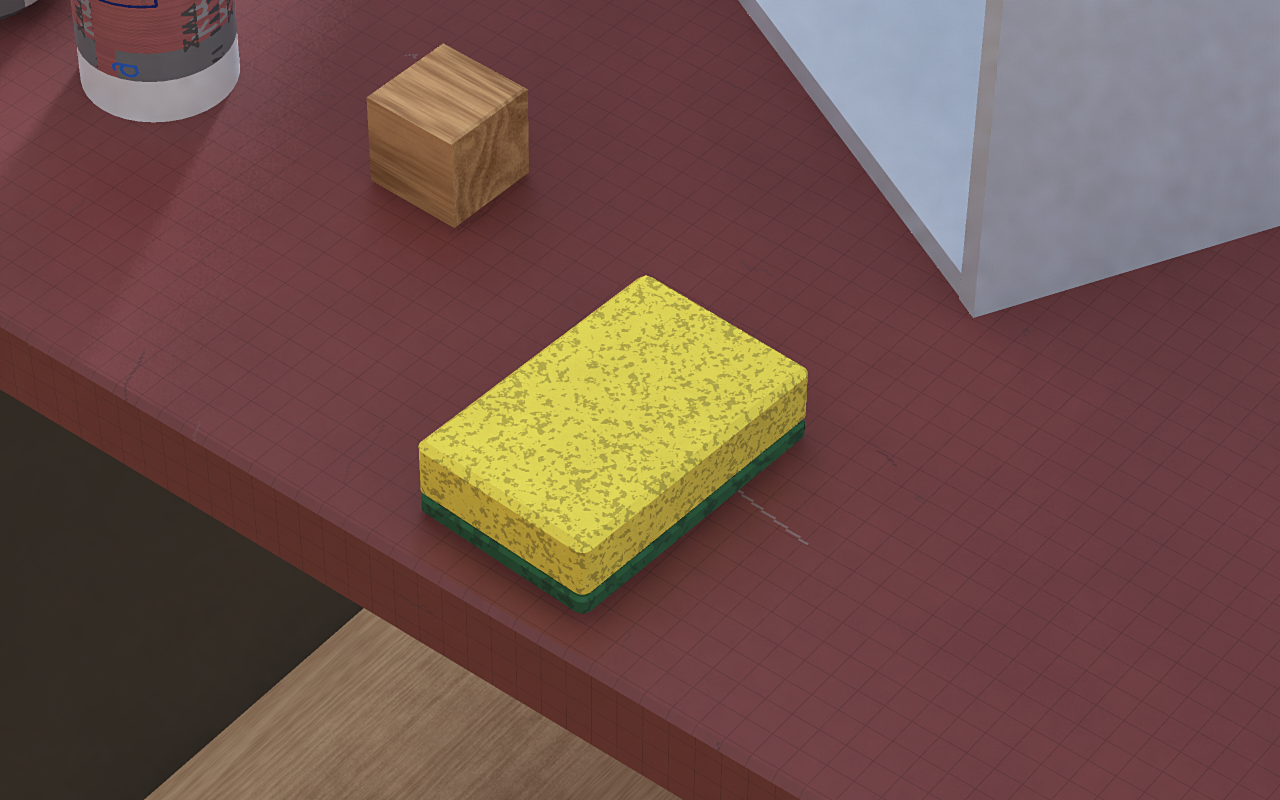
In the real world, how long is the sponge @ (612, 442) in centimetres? At its longest, the sponge @ (612, 442) measures roughly 9.2 centimeters.
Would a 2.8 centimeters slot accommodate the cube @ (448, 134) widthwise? no
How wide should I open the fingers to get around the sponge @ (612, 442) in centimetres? A grasp on the sponge @ (612, 442) requires a jaw opening of about 6.2 centimeters.
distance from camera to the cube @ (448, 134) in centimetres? In camera coordinates, the cube @ (448, 134) has a depth of 102.4 centimeters.
